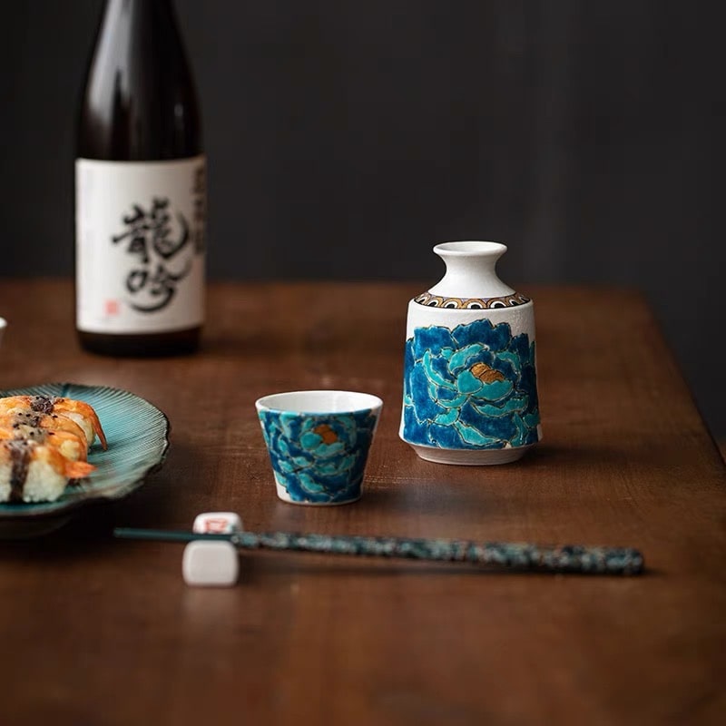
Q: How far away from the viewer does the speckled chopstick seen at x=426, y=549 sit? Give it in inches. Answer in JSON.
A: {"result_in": 31.0}
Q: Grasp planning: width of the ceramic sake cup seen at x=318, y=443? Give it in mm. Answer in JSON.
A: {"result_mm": 50}
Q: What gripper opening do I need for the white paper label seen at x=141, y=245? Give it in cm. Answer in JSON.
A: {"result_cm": 10.3}
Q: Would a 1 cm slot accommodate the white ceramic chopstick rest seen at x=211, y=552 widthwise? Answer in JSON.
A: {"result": false}
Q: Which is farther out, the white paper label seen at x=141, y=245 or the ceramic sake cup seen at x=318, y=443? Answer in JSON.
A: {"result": "white paper label"}
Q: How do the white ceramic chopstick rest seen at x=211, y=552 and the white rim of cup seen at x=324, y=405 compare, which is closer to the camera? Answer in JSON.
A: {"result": "white ceramic chopstick rest"}
